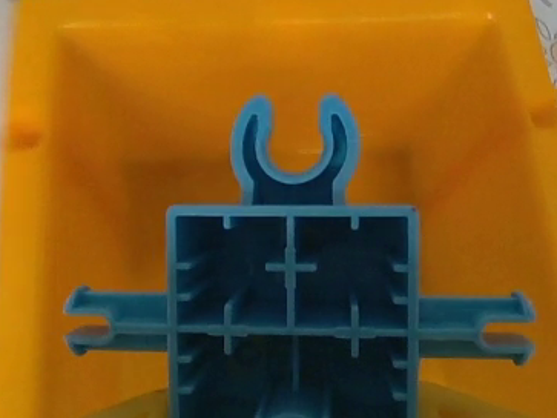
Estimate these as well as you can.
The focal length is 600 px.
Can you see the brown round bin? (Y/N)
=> N
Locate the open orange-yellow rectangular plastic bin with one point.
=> (34, 281)
